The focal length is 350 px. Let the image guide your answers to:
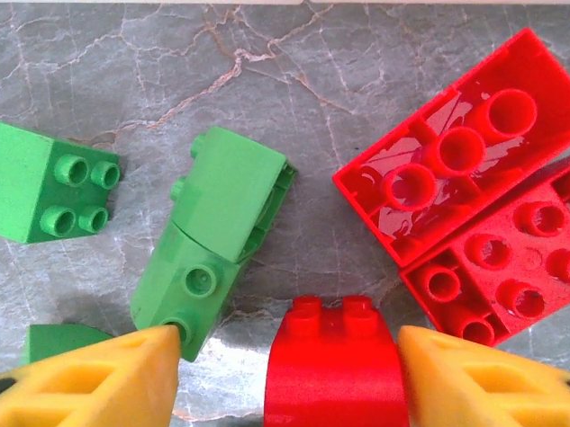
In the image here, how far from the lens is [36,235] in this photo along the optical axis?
10.3 centimetres

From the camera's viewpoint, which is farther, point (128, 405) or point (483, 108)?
point (483, 108)

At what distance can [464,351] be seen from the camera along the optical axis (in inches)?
2.96

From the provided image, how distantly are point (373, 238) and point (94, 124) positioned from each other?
11.0 centimetres

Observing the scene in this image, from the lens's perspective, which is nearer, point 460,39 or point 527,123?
point 527,123

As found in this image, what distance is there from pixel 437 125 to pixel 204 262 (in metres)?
0.082

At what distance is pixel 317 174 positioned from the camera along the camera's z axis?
0.121 metres

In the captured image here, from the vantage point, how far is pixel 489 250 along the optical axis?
0.097 metres

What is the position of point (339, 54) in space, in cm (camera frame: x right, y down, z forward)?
(1.8, -5.4, 11.8)

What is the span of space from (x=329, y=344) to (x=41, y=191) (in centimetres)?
9.0

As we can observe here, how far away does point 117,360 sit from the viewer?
0.071m

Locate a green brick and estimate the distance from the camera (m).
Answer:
(51, 182), 0.102 m

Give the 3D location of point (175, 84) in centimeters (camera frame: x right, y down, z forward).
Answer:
(-3.9, -4.7, 12.6)

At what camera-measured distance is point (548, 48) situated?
0.360ft

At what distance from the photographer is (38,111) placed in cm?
13.4

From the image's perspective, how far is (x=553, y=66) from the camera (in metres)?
0.089

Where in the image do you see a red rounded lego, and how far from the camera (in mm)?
(336, 367), 81 mm

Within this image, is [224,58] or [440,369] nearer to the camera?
[440,369]
